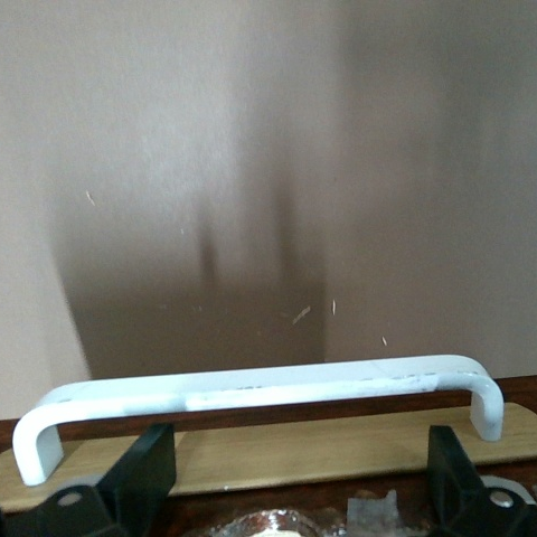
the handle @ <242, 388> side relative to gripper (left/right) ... left
